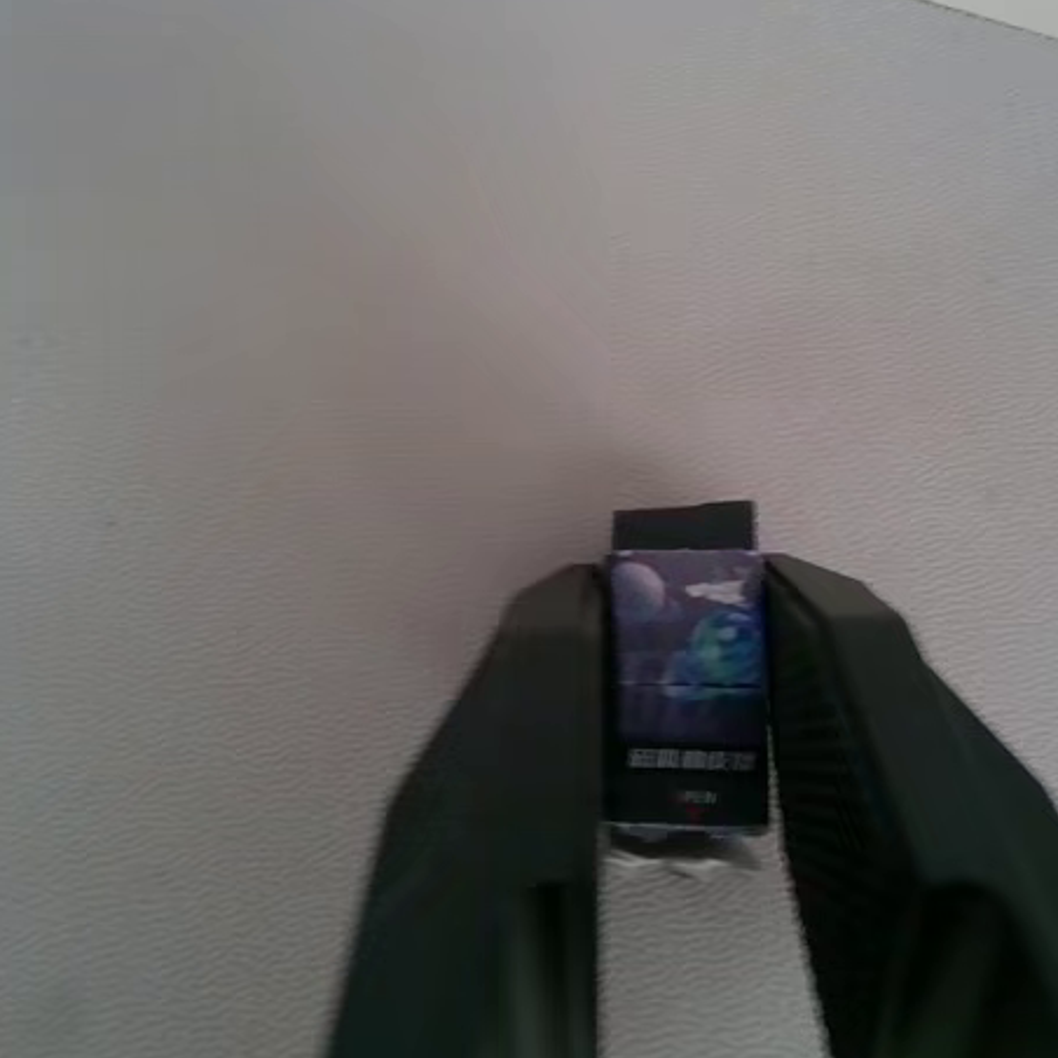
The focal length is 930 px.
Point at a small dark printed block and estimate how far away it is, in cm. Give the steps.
Position in the image: (686, 607)
Edge pixels: (686, 551), (686, 696)
Apparent size = 696 - 551 = 145 px
Actual size: about 1.4 cm
Depth = focal length * actual size / apparent size = 930 * 1.4 / 145 = 9.0 cm
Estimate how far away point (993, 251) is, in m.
0.127
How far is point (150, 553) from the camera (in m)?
0.113
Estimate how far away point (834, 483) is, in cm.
11.6
